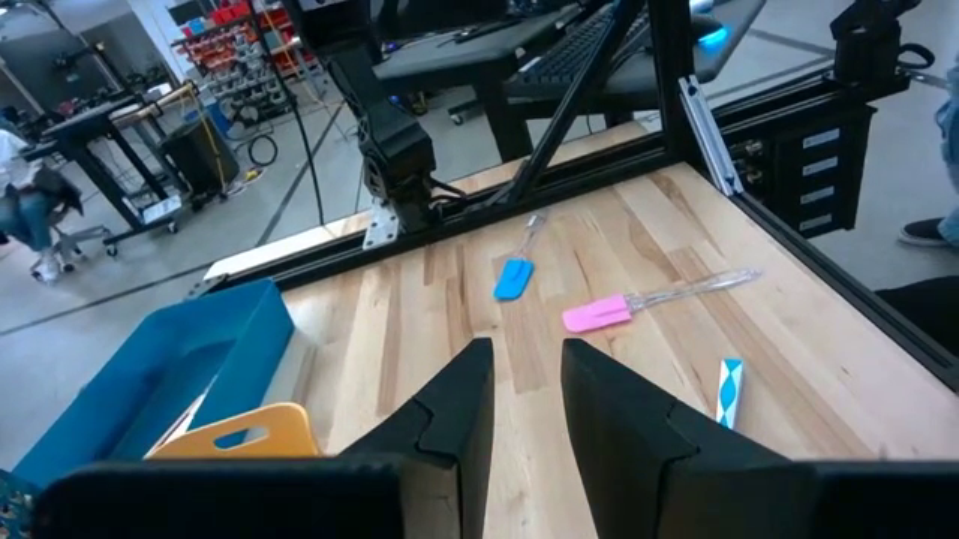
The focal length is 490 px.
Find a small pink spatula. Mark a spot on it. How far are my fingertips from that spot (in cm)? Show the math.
Where the fingertips would meet: at (528, 358), depth ≈ 11.0 cm
Small pink spatula: at (610, 312), depth ≈ 44.7 cm
Forward = object depth - fingertip depth = 44.7 - 11.0 = 33.7 cm
Right of the fingertips ≈ 10.7 cm
Down from the fingertips ≈ 1.6 cm
Straight-line distance = sqrt(forward^2 + right^2 + down^2) = sqrt(33.7^2 + 10.7^2 + 1.6^2) = 35.4 cm
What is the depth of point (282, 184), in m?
3.833
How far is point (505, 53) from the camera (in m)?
0.843
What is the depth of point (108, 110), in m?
3.420
